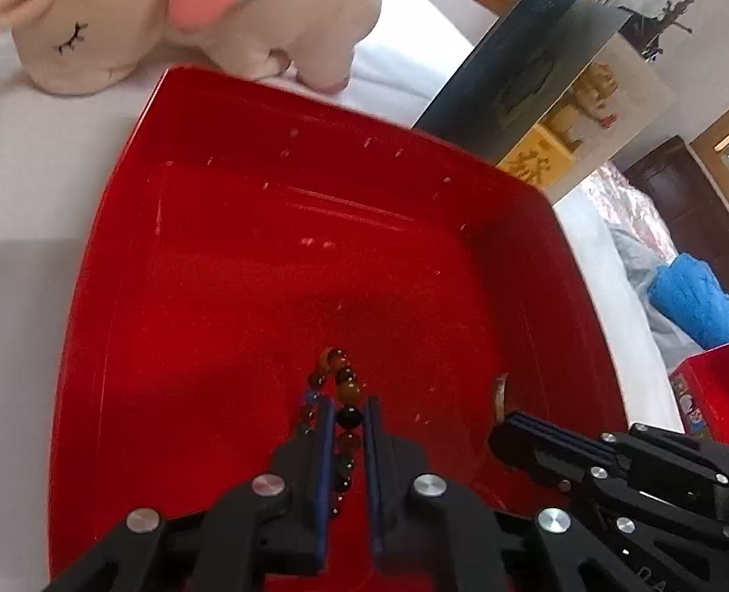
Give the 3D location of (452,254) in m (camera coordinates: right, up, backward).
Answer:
(0.063, 0.030, -0.283)

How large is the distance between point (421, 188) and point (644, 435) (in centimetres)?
19.2

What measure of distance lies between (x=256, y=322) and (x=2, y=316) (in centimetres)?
12.2

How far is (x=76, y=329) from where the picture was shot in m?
0.087

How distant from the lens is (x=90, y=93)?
19.6 cm

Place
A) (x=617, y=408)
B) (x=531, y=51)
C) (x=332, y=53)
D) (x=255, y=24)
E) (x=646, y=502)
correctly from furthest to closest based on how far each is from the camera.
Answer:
(x=332, y=53) > (x=531, y=51) > (x=255, y=24) > (x=617, y=408) > (x=646, y=502)

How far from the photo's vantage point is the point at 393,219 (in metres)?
0.266

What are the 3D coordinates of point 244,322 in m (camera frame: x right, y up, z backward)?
(-0.056, -0.012, -0.181)

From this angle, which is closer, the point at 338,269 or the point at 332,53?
the point at 338,269

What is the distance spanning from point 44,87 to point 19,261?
0.137 metres

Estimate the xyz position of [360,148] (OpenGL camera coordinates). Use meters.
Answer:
(-0.002, 0.083, -0.215)

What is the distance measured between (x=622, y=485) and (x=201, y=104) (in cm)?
24.1

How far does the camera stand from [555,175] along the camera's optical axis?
32.6 cm

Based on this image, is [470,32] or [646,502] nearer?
[646,502]

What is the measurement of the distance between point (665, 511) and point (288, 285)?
194mm

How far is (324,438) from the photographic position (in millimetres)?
97

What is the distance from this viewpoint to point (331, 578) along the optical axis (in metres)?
0.138

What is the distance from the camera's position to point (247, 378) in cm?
16.7

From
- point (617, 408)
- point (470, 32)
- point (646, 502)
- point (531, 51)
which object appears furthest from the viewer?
point (470, 32)

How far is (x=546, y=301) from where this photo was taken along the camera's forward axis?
0.241m

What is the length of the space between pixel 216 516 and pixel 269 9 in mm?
263

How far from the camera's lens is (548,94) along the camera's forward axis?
0.769 feet

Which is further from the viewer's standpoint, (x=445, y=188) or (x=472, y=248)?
(x=472, y=248)
